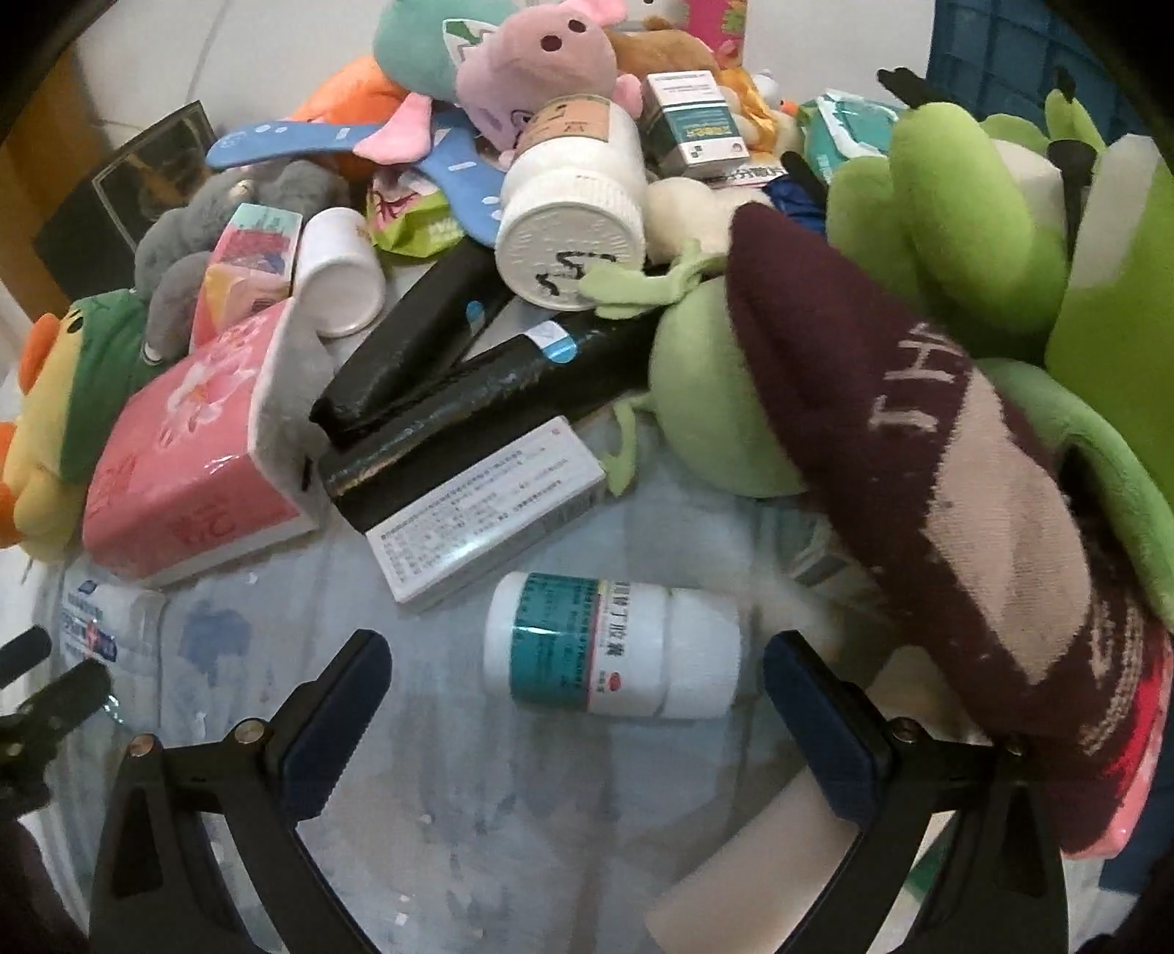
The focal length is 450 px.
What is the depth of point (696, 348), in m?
0.104
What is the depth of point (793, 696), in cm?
8.8
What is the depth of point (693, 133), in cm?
16.0
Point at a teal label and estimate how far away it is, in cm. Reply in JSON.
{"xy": [553, 642], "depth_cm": 9.5}
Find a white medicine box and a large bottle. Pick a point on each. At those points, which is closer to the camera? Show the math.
White medicine box: at (485, 505), depth ~ 12.9 cm
Large bottle: at (571, 197), depth ~ 10.3 cm
Compare the depths: 10.3 < 12.9
Answer: large bottle
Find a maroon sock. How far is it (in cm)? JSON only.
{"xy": [954, 513], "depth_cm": 4.8}
